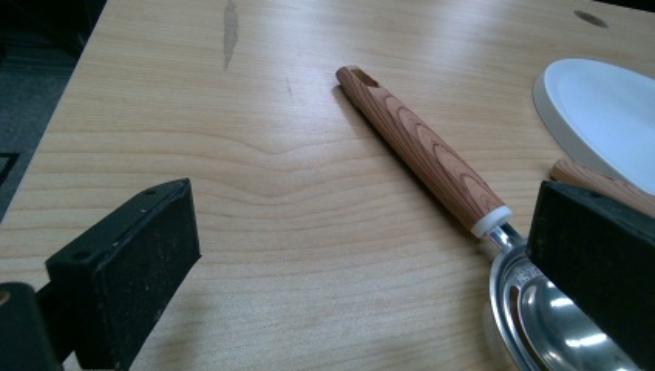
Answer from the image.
- Please verify whether the lens is less than 100 millimetres from the spoon near (431, 166). Yes or no?
= No.
- Tell me the distance from the viewpoint to pixel (88, 87). (in millimetres)
= 156
- Compare the depth of pixel (308, 20) and pixel (536, 30); which is closer to the camera?
= pixel (308, 20)
- Determine the distance from pixel (144, 221) to the spoon near (431, 166). (in millimetres)
= 121
- Can you tell how far pixel (382, 343) is from the camera (millimetres)?
= 111
- Pixel (515, 272) and pixel (144, 221): which of them is farther from the lens?
= pixel (515, 272)
- I need the actual distance from pixel (536, 30) to pixel (515, 272), not the on-screen one. (in millimetres)
= 346
- How far does pixel (536, 91) lie from the point of view of this shot (millimetres)?
= 250
